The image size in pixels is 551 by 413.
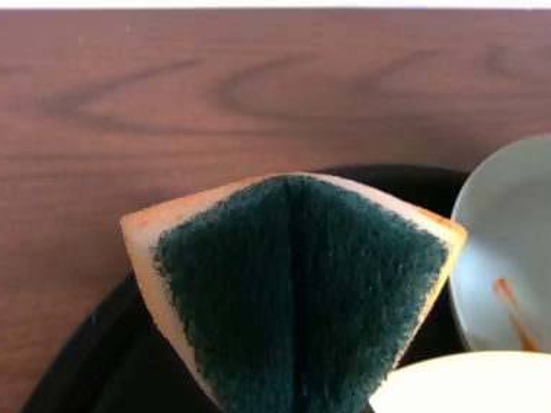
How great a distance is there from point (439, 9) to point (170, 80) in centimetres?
29.2

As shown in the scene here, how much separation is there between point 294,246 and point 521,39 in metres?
0.47

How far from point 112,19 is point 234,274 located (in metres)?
0.32

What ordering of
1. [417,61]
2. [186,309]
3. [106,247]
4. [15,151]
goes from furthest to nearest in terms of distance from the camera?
[417,61] → [15,151] → [106,247] → [186,309]

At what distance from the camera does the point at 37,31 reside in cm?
31.1

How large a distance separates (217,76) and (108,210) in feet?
0.43

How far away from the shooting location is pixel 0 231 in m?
0.21

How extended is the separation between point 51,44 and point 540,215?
12.16 inches

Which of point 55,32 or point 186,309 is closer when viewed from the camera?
point 186,309

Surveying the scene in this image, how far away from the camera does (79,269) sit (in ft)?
0.68

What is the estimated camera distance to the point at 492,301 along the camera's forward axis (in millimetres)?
217

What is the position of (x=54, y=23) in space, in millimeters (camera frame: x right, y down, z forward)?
(-147, -121, 320)

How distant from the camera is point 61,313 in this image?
0.19 m

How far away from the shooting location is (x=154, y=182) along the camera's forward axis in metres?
0.25

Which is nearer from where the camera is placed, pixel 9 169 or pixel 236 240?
pixel 236 240

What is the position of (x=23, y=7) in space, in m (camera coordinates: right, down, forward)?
(-0.169, -0.133, 0.323)

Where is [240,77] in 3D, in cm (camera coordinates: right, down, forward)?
(-2.3, -8.6, 32.0)

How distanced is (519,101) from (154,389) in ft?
1.13

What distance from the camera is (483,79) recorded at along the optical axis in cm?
38.1

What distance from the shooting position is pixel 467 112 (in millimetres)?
344

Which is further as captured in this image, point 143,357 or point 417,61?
point 417,61

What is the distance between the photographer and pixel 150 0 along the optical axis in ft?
1.15

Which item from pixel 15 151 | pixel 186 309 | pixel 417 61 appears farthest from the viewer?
pixel 417 61
